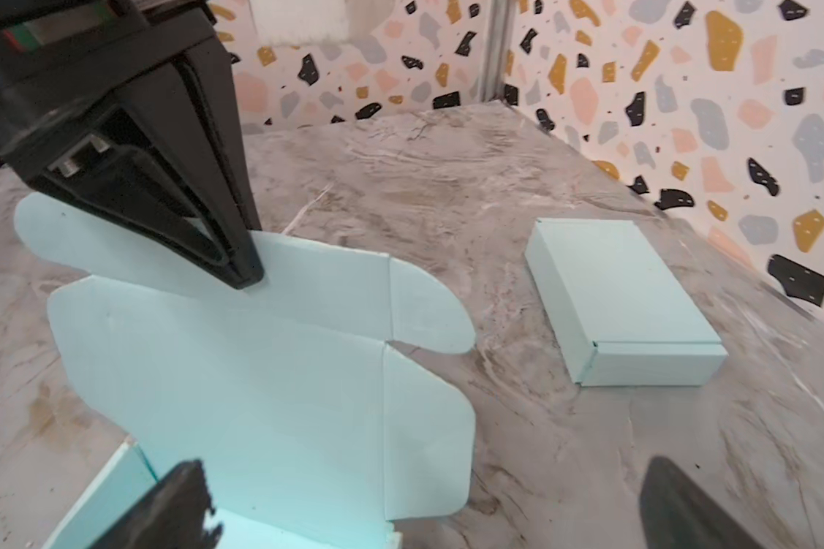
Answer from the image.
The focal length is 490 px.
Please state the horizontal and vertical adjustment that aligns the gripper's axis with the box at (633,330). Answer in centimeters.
It's 15.9 cm to the right and 15.6 cm down in the gripper's frame.
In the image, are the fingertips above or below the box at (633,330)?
In the image, the fingertips are below the box at (633,330).
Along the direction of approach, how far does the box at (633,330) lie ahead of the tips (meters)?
The box at (633,330) is 0.225 m ahead.
